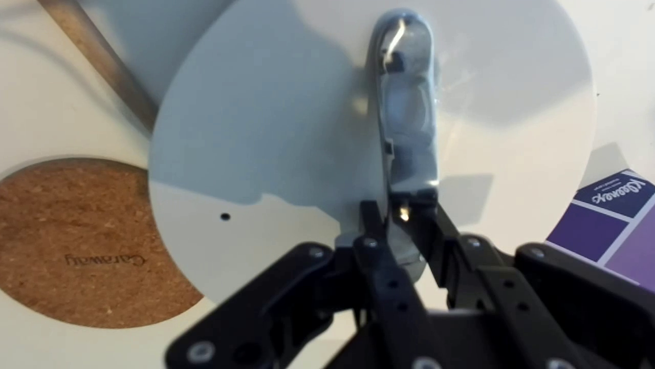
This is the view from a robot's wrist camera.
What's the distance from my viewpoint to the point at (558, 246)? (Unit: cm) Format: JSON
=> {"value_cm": 35.4}
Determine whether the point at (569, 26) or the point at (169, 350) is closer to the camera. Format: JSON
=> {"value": "point at (169, 350)"}
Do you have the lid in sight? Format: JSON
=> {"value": true}
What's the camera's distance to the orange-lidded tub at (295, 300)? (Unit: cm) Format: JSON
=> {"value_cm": null}
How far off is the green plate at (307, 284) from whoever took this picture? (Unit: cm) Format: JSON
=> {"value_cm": null}
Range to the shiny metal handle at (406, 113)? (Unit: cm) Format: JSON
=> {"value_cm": 14.2}
